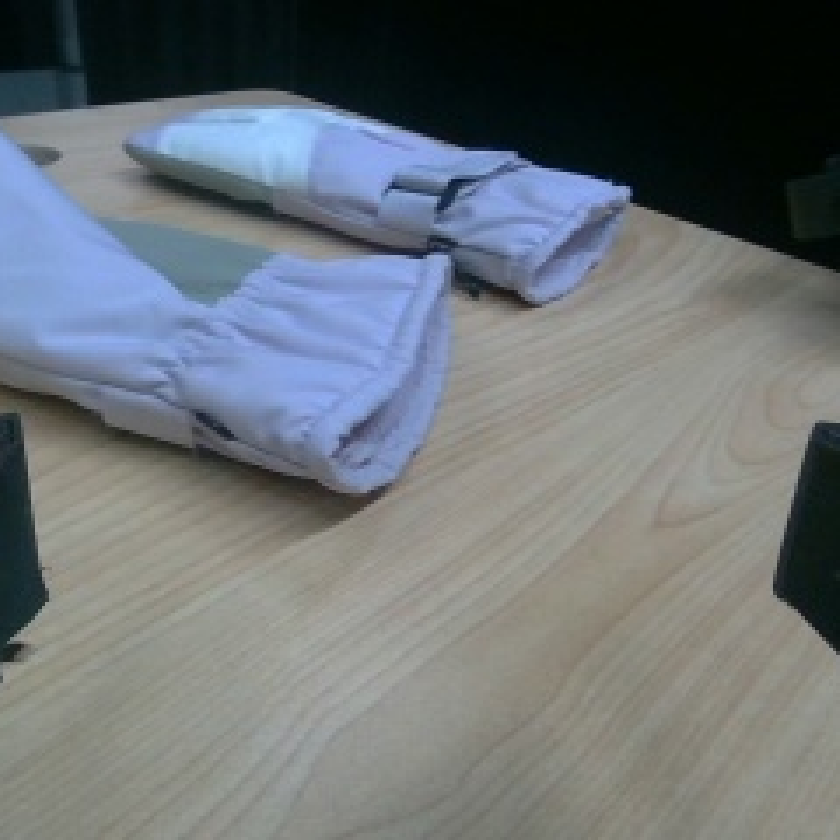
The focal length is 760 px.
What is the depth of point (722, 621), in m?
0.174
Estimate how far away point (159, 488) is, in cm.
19.8
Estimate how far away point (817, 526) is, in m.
0.086
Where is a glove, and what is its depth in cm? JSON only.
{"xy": [411, 194], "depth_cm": 31.7}
